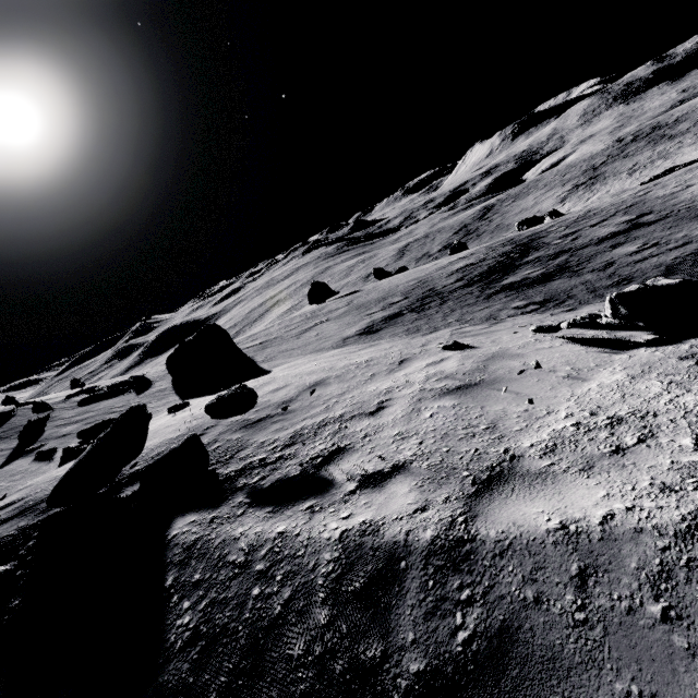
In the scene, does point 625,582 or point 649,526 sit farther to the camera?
point 649,526

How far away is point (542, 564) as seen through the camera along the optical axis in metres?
2.16

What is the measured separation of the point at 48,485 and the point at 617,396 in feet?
34.1

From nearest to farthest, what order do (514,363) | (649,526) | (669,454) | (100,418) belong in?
(649,526) < (669,454) < (514,363) < (100,418)

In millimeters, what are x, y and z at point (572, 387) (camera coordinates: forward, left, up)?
(4777, -3053, -530)

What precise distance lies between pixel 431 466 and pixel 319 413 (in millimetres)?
3291

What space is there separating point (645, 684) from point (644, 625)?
0.79 ft

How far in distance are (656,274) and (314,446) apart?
12.4 m

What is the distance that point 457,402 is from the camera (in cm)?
505

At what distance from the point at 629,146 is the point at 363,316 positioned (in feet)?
251

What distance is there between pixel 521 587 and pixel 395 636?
88cm

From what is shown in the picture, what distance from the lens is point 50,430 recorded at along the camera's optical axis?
41.5 feet

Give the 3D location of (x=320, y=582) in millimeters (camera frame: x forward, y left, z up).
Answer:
(2766, 229, -1854)

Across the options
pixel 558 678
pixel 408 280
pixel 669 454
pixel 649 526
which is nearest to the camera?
pixel 558 678

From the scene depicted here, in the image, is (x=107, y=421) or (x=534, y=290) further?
(x=534, y=290)

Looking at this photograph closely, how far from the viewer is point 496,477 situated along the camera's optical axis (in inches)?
123

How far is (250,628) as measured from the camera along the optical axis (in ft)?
8.89

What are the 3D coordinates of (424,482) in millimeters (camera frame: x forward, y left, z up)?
(3385, -735, -1296)

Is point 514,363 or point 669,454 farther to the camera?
point 514,363

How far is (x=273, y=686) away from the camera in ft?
7.72

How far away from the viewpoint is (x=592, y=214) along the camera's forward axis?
2136 centimetres

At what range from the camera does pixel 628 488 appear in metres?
2.35

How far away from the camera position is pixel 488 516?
260 cm
